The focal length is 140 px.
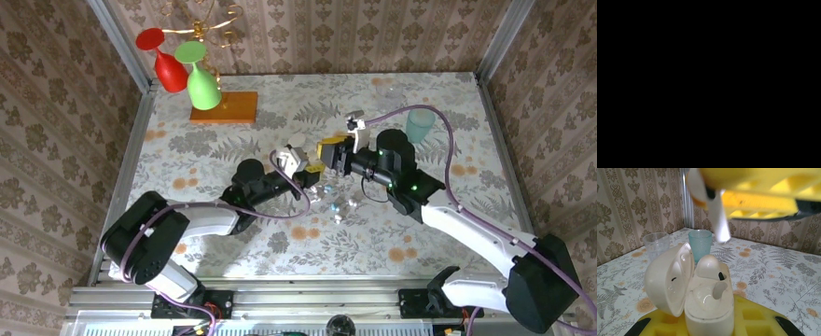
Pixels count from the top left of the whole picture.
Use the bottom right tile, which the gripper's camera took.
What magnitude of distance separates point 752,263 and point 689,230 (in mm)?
420

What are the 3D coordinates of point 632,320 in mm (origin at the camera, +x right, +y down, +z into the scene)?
(-161, 141, 281)

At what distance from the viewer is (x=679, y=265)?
6.7cm

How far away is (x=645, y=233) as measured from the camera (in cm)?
59.7

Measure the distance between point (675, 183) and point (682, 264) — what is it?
28.29 inches

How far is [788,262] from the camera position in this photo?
0.474 meters

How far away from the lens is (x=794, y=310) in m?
0.304

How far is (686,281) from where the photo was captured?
69 millimetres

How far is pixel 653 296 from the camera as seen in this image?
0.051 meters

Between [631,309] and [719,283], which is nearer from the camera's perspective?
[719,283]

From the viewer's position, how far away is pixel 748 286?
370 mm

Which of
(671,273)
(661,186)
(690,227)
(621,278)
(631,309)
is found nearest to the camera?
(671,273)

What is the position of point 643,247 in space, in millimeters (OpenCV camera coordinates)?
(-279, -18, 569)

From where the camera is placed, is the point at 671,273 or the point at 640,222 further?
the point at 640,222

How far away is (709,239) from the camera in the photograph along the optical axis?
43.3 centimetres

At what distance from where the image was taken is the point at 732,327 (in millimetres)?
54

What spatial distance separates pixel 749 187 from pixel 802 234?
0.644m

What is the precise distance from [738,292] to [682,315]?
31.0 centimetres

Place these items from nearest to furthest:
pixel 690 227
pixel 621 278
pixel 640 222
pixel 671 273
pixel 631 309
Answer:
pixel 671 273
pixel 631 309
pixel 621 278
pixel 640 222
pixel 690 227

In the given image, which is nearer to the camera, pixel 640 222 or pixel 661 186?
pixel 640 222

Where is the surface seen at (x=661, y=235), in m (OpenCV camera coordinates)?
(-0.168, -0.056, 0.475)

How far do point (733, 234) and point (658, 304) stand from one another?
69.7 cm

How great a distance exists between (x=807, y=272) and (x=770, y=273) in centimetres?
12.2
